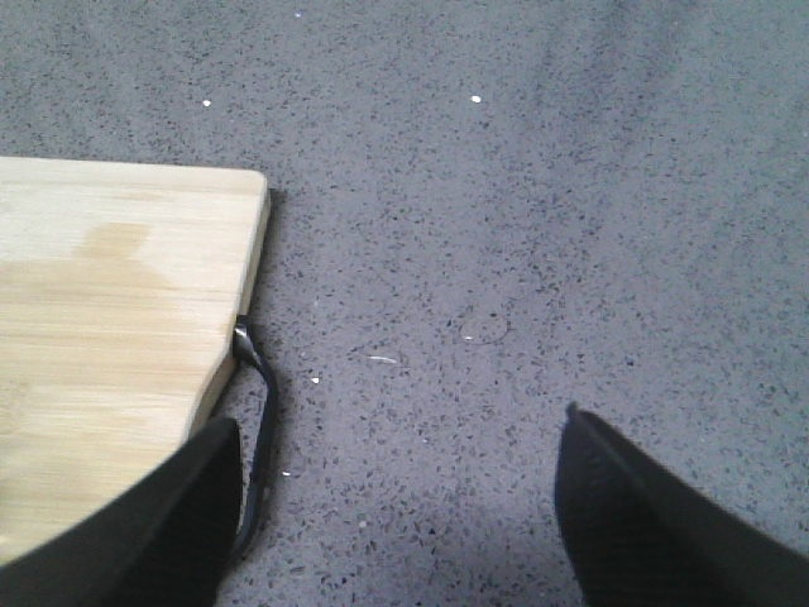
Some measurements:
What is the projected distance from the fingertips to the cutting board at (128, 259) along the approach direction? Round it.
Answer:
15 cm
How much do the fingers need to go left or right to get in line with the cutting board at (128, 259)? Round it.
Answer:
12 cm left
